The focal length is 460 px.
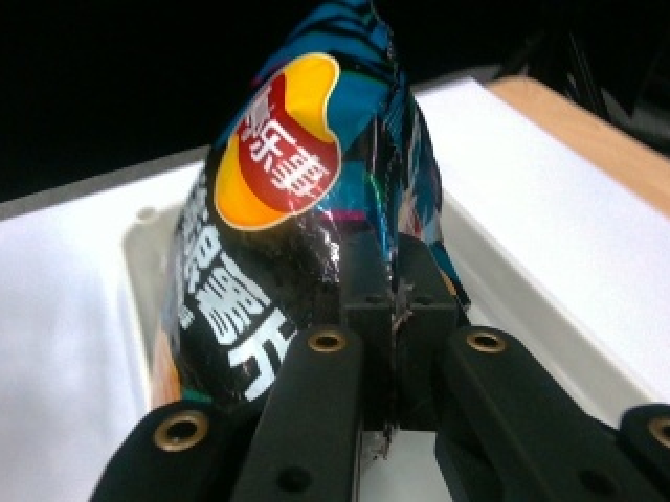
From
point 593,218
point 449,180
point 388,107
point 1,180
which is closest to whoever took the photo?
point 388,107

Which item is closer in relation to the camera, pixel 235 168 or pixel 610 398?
pixel 235 168

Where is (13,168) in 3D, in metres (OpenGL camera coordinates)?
(-0.780, 0.201, -1.092)

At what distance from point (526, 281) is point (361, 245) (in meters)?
0.18

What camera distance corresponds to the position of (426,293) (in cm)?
8.4

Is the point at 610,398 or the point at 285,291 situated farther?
the point at 610,398

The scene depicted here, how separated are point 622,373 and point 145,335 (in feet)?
0.78

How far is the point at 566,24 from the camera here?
1233 millimetres

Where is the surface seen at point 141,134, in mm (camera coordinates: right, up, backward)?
(-485, 291, -1133)

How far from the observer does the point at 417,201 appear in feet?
0.43

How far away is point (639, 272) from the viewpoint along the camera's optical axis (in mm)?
288

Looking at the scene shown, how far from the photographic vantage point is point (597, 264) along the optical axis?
29.6 centimetres

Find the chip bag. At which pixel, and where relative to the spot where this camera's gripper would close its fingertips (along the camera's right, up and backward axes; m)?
(300, 220), offset (-0.017, 0.016, 0.001)

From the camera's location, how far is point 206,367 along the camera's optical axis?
0.13 metres

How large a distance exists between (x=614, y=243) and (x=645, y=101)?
1.26 m

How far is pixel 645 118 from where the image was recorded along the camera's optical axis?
4.312 ft

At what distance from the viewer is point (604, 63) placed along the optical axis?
1285 millimetres

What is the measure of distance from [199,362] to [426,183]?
8.7 centimetres

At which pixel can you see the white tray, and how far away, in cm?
[139, 262], 29.4 cm
